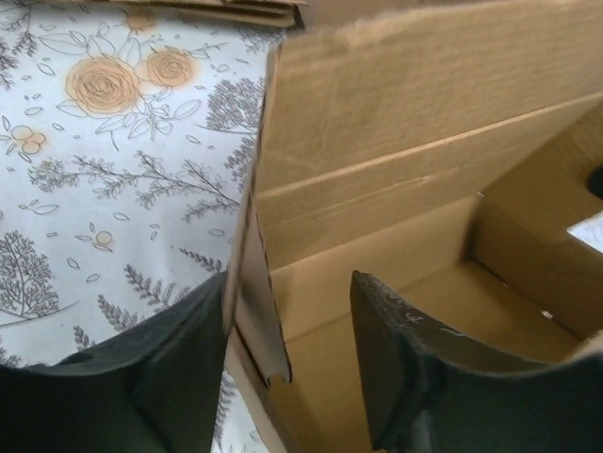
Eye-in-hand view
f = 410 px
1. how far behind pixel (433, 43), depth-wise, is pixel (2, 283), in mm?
103 mm
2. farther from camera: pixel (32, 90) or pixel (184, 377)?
pixel (32, 90)
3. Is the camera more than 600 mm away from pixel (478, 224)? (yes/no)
no
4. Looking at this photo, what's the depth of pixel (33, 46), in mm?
229 mm
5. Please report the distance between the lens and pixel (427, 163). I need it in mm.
149 mm
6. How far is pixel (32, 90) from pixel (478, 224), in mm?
267 mm
